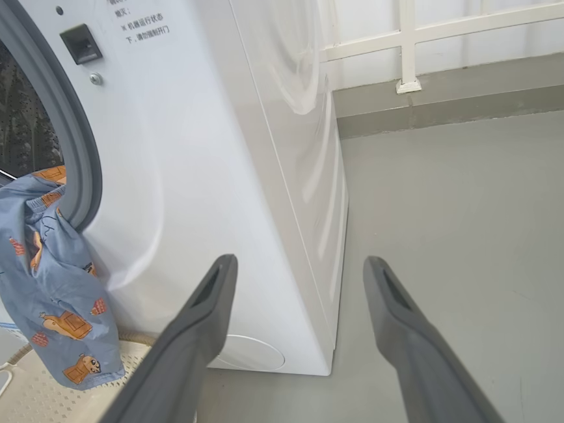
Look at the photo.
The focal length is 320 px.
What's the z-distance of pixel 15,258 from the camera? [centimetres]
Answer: About 33.4 cm.
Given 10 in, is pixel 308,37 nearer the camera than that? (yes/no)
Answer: No.
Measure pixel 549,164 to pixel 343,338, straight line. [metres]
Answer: About 0.559 m.
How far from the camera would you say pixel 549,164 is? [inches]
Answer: About 24.3 in.
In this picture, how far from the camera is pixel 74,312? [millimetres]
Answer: About 354 mm.
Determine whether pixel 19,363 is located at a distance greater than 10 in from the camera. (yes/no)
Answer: Yes.
